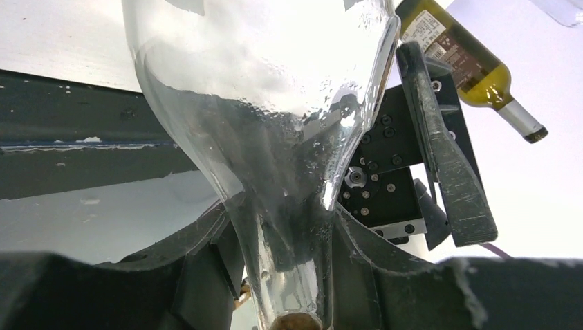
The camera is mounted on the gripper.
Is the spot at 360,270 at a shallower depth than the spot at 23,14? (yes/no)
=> Yes.
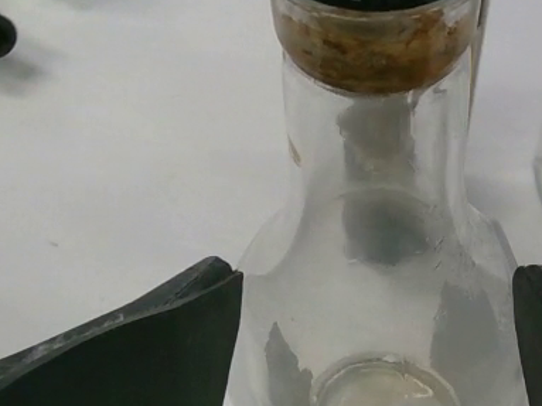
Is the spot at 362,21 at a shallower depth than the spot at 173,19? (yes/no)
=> Yes.
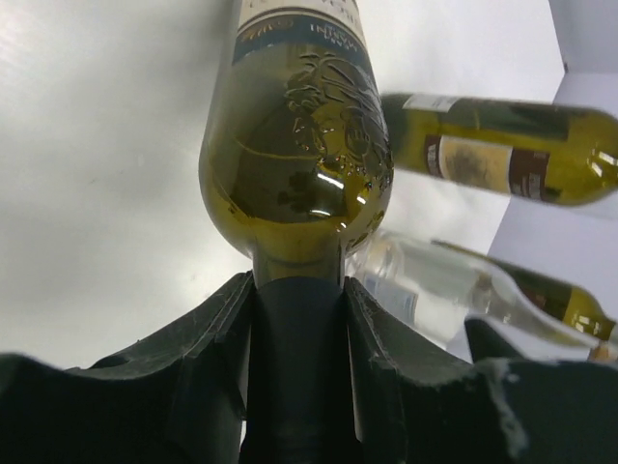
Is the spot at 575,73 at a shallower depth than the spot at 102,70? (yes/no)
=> No.
